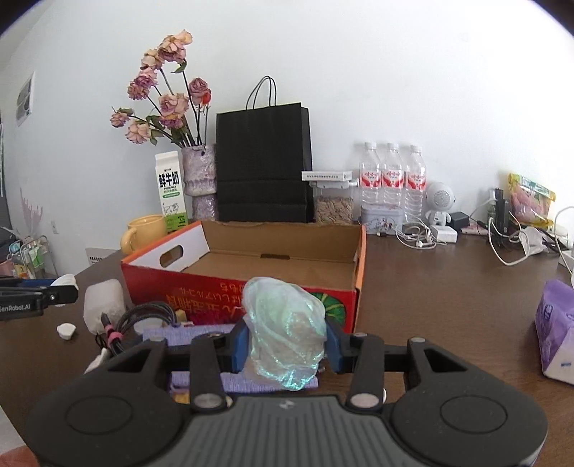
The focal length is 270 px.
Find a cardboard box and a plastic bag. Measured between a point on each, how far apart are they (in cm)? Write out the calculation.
Cardboard box: pixel (309, 250), depth ≈ 48.4 cm
Plastic bag: pixel (283, 318), depth ≈ 11.8 cm
Offset in the image plane ≈ 5.9 cm
Depth offset = 48.4 - 11.8 = 36.6 cm
Total distance = √(offset in the image plane² + depth offset²) = √(5.9² + 36.6²) = 37.1 cm
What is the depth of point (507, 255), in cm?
46.6
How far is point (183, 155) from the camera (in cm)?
69.2
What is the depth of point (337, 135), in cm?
68.2
